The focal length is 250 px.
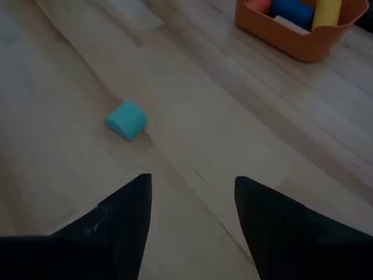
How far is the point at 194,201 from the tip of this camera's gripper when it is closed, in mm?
121

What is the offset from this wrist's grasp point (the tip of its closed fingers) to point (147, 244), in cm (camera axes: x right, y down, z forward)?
(-3.6, 6.5, 9.2)

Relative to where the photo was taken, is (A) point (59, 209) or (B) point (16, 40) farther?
(B) point (16, 40)

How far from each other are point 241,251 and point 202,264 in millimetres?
33

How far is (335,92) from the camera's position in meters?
0.320

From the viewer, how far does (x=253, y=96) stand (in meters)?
0.305

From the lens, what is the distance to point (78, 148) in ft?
0.799

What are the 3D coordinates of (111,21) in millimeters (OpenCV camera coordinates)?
(-111, -174, 366)

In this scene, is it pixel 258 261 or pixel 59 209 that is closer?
pixel 258 261

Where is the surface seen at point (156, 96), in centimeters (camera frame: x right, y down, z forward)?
(-3.5, -5.1, 29.2)

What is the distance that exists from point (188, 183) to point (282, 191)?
0.088 metres

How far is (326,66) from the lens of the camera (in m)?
0.347

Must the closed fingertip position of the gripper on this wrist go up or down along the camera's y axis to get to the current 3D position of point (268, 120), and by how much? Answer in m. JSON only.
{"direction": "up", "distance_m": 0.041}

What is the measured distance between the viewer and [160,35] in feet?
1.171

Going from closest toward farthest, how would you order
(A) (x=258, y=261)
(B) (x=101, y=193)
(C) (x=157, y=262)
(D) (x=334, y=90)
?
1. (A) (x=258, y=261)
2. (C) (x=157, y=262)
3. (B) (x=101, y=193)
4. (D) (x=334, y=90)

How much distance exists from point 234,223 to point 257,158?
0.072 meters

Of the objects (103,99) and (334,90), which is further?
(334,90)

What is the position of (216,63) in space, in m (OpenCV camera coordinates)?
(0.039, -0.100, 0.332)

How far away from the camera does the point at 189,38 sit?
1.170 ft

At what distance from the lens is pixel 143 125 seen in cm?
26.2

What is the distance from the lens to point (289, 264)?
68 millimetres

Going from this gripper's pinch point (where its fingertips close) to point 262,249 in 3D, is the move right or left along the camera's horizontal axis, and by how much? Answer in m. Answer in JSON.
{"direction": "right", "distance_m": 0.020}

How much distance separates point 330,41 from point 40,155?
1.153 feet

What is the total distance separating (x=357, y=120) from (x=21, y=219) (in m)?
0.356

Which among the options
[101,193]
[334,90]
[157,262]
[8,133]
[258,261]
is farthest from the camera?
[334,90]

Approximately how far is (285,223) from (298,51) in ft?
1.051

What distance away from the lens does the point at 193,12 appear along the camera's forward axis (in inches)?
15.64
